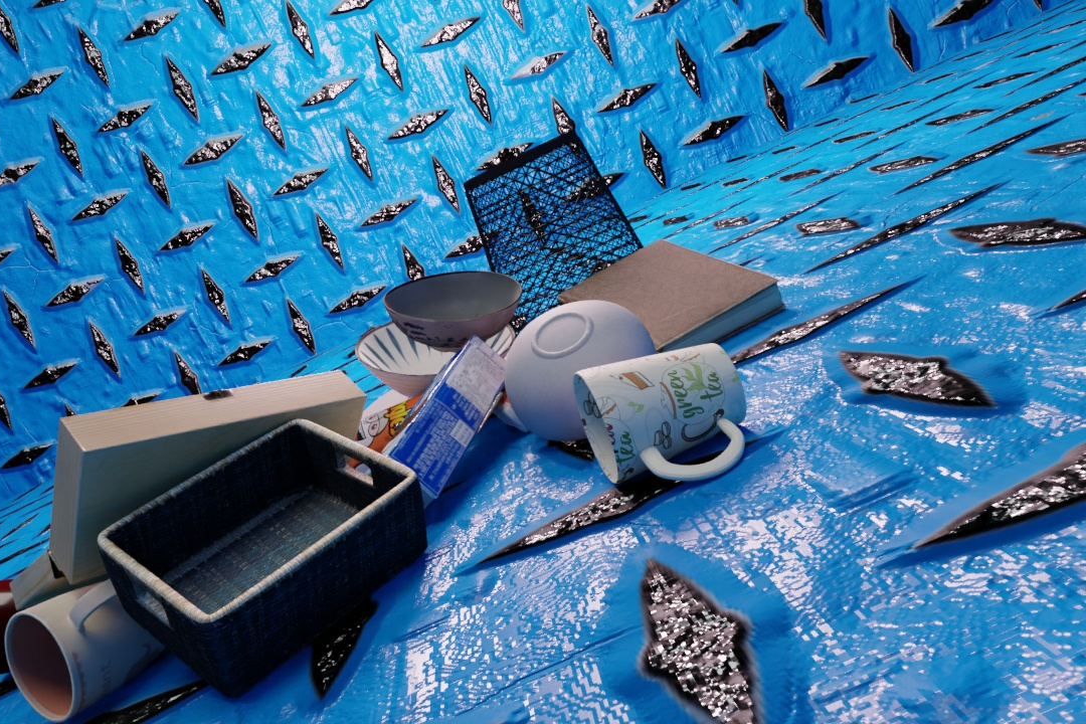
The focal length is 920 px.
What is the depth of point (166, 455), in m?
0.74
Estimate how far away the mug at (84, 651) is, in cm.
69.8
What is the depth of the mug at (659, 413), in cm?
61.6
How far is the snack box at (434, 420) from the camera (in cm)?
82.8
